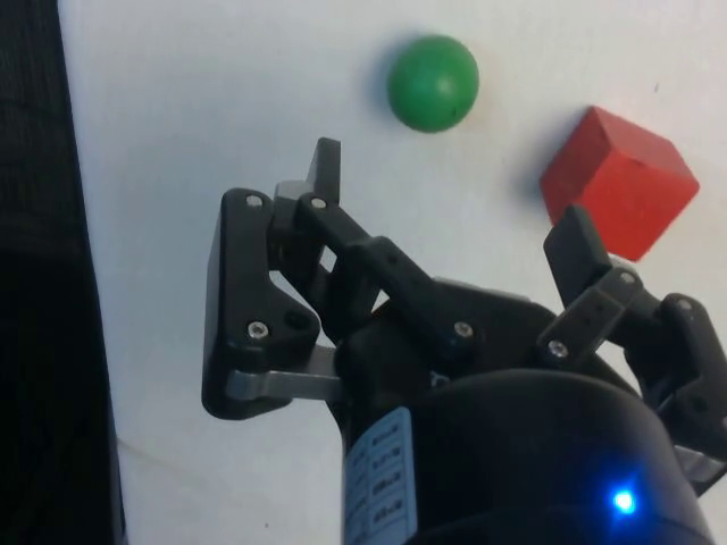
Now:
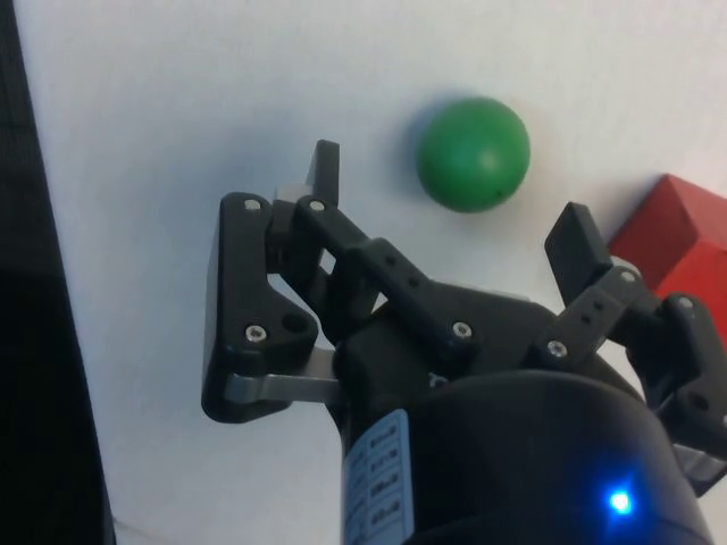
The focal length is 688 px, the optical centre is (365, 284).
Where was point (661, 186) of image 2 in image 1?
[589, 116]
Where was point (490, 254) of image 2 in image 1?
[449, 176]
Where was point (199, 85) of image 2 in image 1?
[204, 24]
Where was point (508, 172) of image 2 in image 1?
[461, 98]
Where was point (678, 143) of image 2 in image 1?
[601, 78]
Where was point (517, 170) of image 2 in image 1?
[468, 97]
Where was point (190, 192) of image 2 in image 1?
[194, 119]
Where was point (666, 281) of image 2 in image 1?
[586, 188]
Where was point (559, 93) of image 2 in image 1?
[504, 34]
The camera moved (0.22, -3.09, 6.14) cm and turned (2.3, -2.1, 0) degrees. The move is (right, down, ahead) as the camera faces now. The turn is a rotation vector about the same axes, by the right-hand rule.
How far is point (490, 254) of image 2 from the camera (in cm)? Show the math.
Same point in image 1: (449, 176)
Lens distortion: small
With the camera's turn undone = (449, 176) rotated by (-2.3, 2.1, 0) degrees = (474, 204)
Shift in y = 204 - 254 = -50 px
Pixels from centre = 204 - 284 = -80 px
Depth = (focal length * move down - pixels from centre * move ahead) / shift = (688 * (-3.09) - (-80) * 6.14) / (-50) = (-2125.92 - (-491.2)) / (-50) = -1634.72 / (-50) = 32.7 cm
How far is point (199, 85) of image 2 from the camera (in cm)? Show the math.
Same point in image 1: (204, 24)
Lens distortion: small
With the camera's turn undone = (204, 24) rotated by (-2.3, 2.1, 0) degrees = (232, 57)
Shift in x = 232 - 199 = 33 px
Pixels from centre = 232 - 365 = -133 px
Depth = (focal length * move right - pixels from centre * move ahead) / shift = (688 * 0.22 - (-133) * 6.14) / 33 = (151.36 - (-816.62)) / 33 = 967.98 / 33 = 29.3 cm
